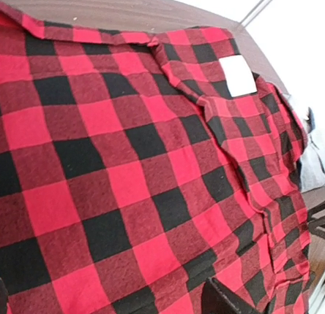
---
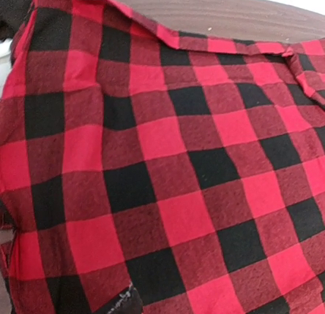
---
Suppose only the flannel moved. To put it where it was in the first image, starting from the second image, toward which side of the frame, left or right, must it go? Left
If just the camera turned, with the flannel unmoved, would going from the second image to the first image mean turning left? No
